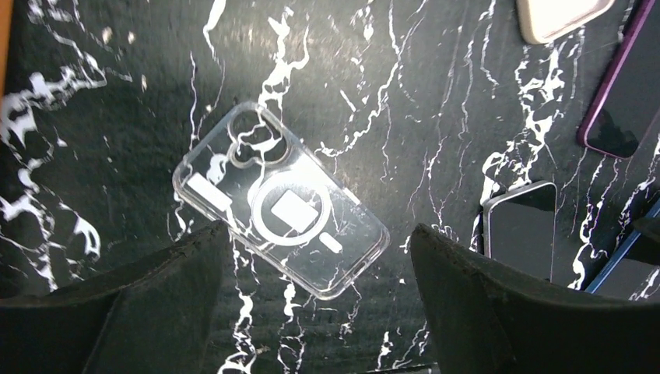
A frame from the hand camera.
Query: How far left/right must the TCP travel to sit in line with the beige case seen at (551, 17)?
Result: Around 6.6 inches to the right.
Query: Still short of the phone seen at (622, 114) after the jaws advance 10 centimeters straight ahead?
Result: yes
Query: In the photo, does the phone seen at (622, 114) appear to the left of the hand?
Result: no
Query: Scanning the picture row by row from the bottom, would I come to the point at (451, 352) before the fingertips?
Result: Yes.
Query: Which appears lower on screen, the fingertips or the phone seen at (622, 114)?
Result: The fingertips are lower in the photo.
